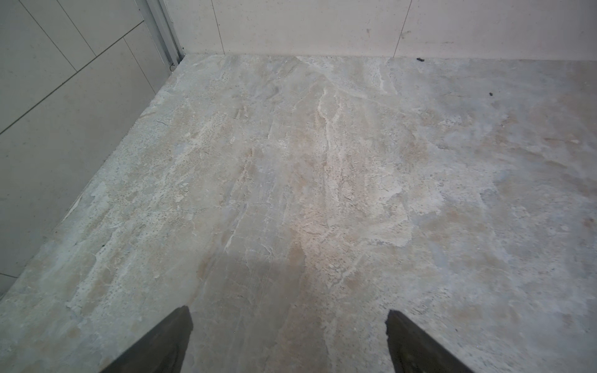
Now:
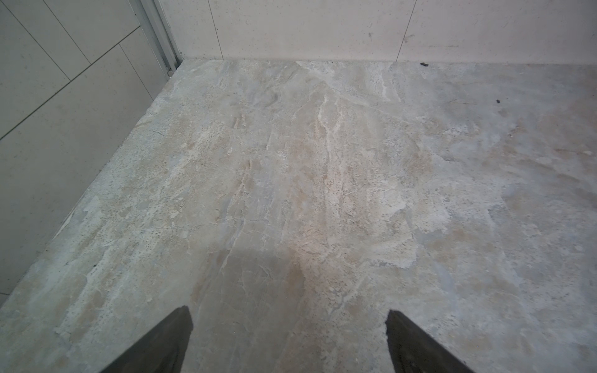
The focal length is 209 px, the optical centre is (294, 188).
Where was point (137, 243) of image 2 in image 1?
[144, 225]
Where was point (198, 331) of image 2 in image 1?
[204, 304]
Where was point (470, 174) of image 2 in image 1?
[464, 161]
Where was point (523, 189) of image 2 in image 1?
[513, 174]
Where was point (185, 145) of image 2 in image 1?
[188, 135]
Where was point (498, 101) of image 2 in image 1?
[491, 94]
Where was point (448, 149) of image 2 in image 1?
[443, 138]
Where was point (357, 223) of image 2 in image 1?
[356, 206]
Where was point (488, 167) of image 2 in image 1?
[480, 155]
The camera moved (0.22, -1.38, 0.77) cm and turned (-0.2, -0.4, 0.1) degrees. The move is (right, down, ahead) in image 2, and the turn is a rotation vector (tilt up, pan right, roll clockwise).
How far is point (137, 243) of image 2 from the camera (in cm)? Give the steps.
Same point in image 1: (144, 225)
Lens distortion: small
Corrected for the turn = (144, 225) rotated by (0.2, 0.4, -0.1) degrees = (146, 224)
Disparity in y = 224 - 243 = -19 px
Pixels from centre = 224 - 188 = 36 px
Depth = (focal length · move down - pixels from centre · move ahead) / disparity = (209 · (-1.38) - 36 · 0.77) / (-19) = (-288.42 - 27.72) / (-19) = -316.14 / (-19) = 16.6 cm
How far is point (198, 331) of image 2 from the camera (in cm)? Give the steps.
Same point in image 1: (204, 304)
Lens distortion: small, but non-square pixels can throw off triangulation
Depth ≈ 14.0 cm
